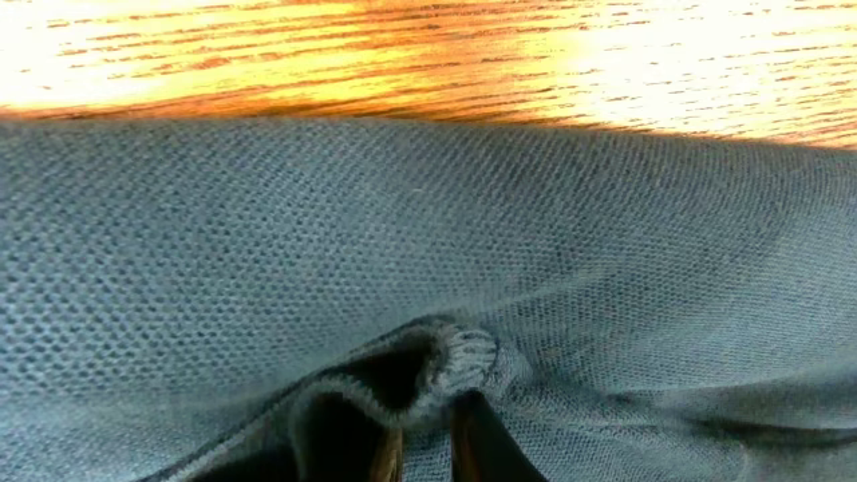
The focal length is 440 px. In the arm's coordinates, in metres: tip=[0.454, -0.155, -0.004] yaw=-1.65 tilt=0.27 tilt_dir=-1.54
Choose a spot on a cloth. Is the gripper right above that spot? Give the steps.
Cloth: pixel (623, 265)
Where the gripper would land: (425, 396)
Error right in the picture: about 0.040 m
Error up in the picture: about 0.030 m
Picture right, in the arm's axes = (cos(yaw), sin(yaw)) = (cos(-1.65), sin(-1.65)) = (-0.079, -0.997)
Picture up, in the arm's axes = (-sin(yaw), cos(yaw)) = (0.997, -0.079)
Move = error right * picture right + error up * picture up = 0.040 * (-0.079, -0.997) + 0.030 * (0.997, -0.079) = (0.027, -0.042) m
New position = tip + move = (0.454, -0.155) + (0.027, -0.042) = (0.481, -0.197) m
Distance to move = sqrt(0.027^2 + (-0.042)^2) = 0.050 m
Lined up (within 0.02 m)? 0.050 >= 0.02, so no
